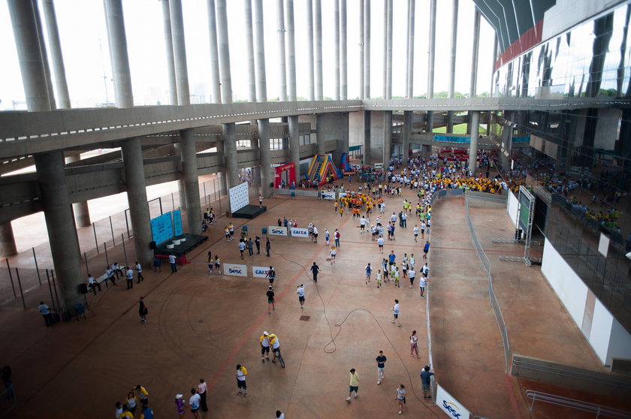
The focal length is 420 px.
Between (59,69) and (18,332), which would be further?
(59,69)

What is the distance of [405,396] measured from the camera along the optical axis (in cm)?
1267

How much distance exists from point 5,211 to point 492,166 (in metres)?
50.6

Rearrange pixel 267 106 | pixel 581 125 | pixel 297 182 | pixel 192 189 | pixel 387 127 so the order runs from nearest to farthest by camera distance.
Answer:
pixel 581 125
pixel 192 189
pixel 267 106
pixel 297 182
pixel 387 127

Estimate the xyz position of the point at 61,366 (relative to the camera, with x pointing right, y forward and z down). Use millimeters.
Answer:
(-9194, 15211, 5707)

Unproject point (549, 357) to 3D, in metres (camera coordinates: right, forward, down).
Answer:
(8.35, 14.96, 5.29)

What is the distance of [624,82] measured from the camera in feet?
42.6

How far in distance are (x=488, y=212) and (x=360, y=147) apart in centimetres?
3197

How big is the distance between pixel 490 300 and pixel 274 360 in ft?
34.2

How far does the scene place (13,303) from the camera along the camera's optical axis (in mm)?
20641

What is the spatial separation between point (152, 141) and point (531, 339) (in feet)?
102

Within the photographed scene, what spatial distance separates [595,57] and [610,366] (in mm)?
10869

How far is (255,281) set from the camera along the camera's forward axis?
22266mm

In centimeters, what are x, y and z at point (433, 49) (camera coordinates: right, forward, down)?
(1793, 6356, -2419)

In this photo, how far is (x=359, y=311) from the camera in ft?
60.5

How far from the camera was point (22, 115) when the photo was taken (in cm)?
1449

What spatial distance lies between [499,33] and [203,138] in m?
40.8

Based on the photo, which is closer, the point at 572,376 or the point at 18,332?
the point at 572,376

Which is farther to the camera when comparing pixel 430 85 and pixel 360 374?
pixel 430 85

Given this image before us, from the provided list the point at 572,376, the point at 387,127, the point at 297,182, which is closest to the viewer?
the point at 572,376

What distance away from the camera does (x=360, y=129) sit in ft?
216

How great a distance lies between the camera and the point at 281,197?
42594 mm

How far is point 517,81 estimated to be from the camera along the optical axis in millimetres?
31422
